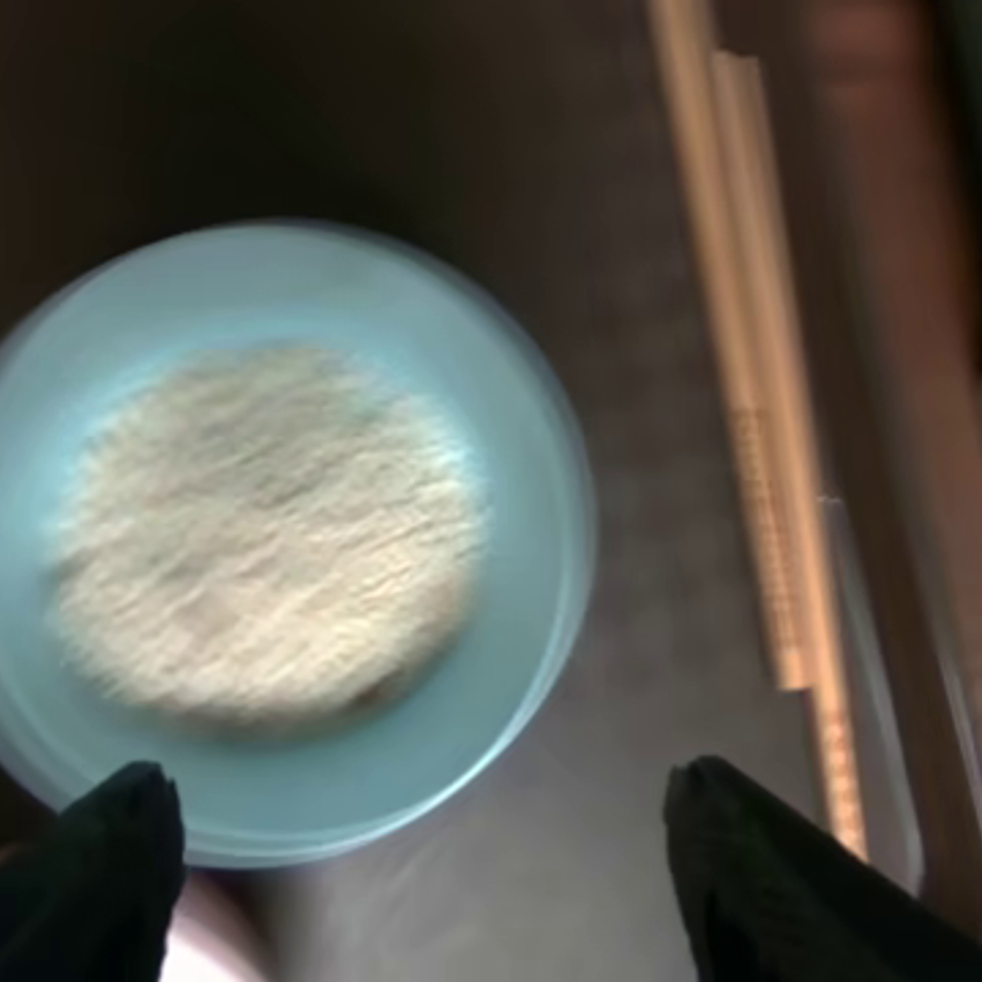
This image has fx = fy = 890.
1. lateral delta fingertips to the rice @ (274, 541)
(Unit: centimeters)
3.1 centimeters left
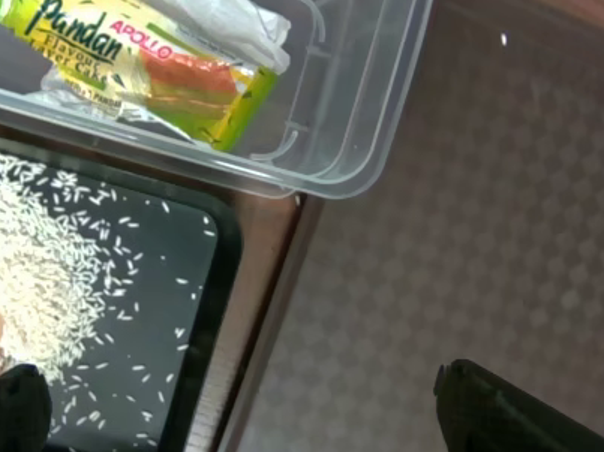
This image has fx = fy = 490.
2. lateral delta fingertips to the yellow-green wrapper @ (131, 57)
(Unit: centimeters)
5.5 centimeters left
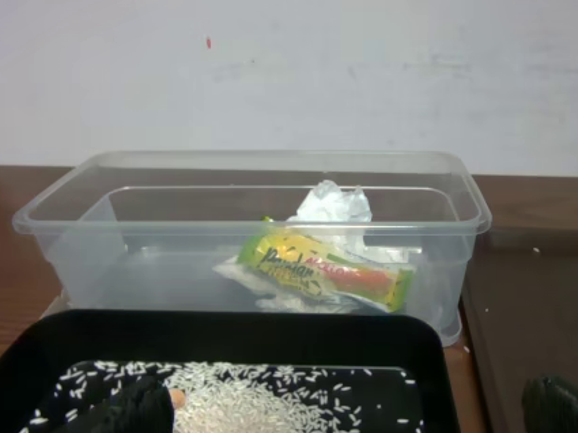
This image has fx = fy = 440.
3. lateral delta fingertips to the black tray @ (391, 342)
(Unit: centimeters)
3.2 centimeters right
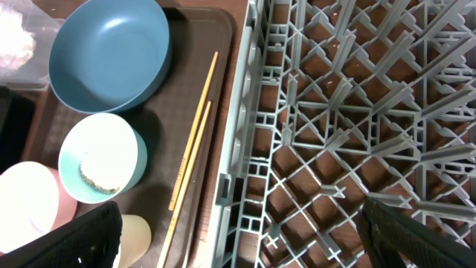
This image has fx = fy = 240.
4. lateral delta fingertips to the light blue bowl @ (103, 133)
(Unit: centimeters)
20.0 centimeters left
